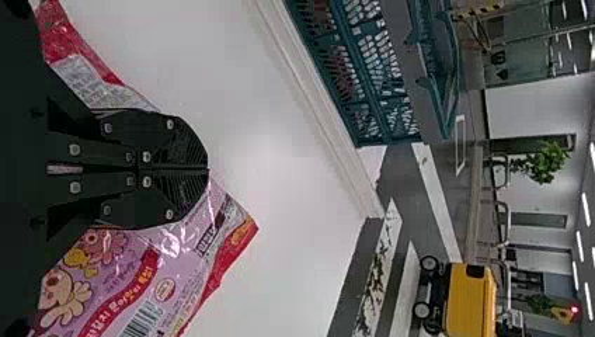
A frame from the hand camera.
Would you say pixel (562,42) is behind pixel (330,218), depth-wise, from the camera's view?
a) Yes b) No
a
which one closer to camera, pixel (96,59) or pixel (385,281)?
a) pixel (385,281) b) pixel (96,59)
b
Is it pixel (178,103) or pixel (336,261) that's closer to the camera?
a) pixel (336,261) b) pixel (178,103)
b
how far between pixel (562,42) and pixel (385,281)
a) 918 centimeters b) 238 centimeters c) 468 centimeters
a
Taking depth into account, what's the distance between pixel (336,261) and pixel (178,103)?
a) 8 centimeters b) 16 centimeters c) 35 centimeters
c
How far is it from pixel (229,295) over to pixel (96,59)?
a) 25 centimeters b) 105 centimeters c) 51 centimeters d) 217 centimeters
a
Checking: how far is pixel (229,295) from my camera right now?
a) 16 centimeters b) 65 centimeters c) 132 centimeters d) 32 centimeters
d
